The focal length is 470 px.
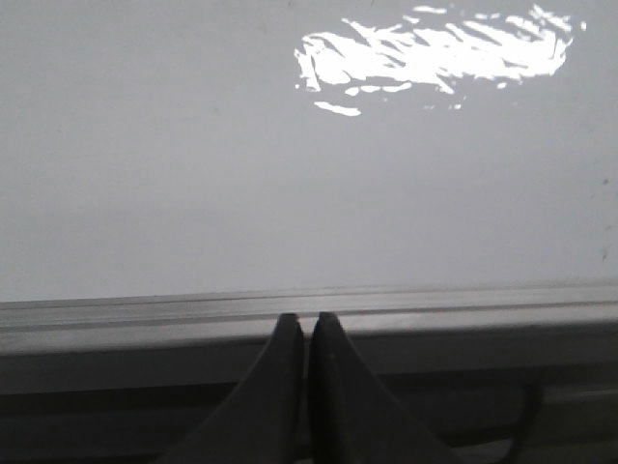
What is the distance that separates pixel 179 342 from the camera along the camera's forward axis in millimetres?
168

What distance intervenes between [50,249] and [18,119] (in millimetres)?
57

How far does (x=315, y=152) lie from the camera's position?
0.667ft

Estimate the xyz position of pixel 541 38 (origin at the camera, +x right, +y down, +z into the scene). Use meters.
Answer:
(0.104, -0.078, 0.217)

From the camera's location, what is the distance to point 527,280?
7.78 inches

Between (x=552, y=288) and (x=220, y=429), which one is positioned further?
(x=552, y=288)

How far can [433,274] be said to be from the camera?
0.196 meters

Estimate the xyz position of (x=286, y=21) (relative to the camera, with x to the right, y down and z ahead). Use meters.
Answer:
(-0.010, -0.084, 0.211)

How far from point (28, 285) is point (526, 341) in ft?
0.642

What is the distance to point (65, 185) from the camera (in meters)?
0.196

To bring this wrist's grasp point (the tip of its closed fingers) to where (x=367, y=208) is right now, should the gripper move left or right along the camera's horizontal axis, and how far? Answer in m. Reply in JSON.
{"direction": "right", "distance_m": 0.025}

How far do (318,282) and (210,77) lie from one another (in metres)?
0.099

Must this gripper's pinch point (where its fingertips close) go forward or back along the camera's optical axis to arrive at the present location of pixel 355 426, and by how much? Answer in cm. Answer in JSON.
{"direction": "back", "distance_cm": 4.7}

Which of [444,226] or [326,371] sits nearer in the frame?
[326,371]

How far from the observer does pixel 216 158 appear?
0.201 metres

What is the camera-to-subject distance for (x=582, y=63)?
216mm

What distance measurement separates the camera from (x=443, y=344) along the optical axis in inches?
7.21

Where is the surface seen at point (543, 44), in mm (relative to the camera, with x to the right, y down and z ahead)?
(105, -75, 216)

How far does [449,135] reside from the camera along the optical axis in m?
0.207

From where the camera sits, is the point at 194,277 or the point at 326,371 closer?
the point at 326,371

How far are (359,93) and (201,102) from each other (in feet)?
0.225

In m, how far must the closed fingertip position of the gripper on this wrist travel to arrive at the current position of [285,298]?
0.072

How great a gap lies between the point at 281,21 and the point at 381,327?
0.137 m

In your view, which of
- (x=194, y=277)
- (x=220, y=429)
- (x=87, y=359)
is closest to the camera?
(x=220, y=429)

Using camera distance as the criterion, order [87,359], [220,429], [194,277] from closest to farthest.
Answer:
[220,429] → [87,359] → [194,277]

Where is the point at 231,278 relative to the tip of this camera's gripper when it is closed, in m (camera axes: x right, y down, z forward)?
(-0.031, -0.006, 0.075)
